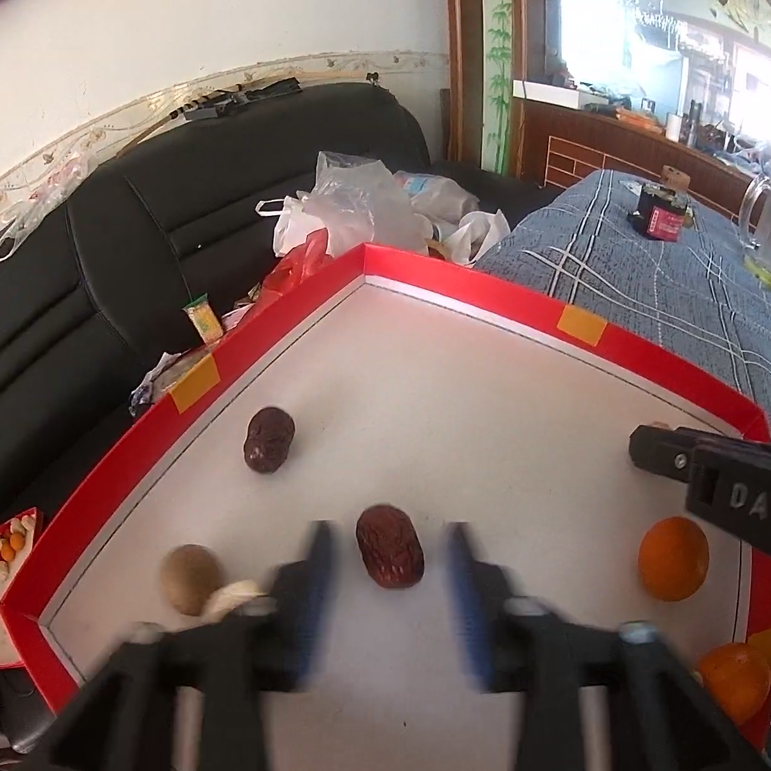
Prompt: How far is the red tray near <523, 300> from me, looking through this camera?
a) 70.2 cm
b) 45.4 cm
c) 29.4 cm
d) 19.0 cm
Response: d) 19.0 cm

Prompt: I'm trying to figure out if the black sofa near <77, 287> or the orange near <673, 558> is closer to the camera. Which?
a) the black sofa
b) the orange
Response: b) the orange

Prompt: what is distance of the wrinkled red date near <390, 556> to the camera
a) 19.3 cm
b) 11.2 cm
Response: b) 11.2 cm

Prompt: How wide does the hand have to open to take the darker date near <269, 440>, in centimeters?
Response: 1.7 cm

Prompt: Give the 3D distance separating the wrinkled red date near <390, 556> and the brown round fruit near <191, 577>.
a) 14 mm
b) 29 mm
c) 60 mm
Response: c) 60 mm

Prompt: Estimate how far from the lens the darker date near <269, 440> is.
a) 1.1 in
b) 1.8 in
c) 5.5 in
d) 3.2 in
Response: c) 5.5 in

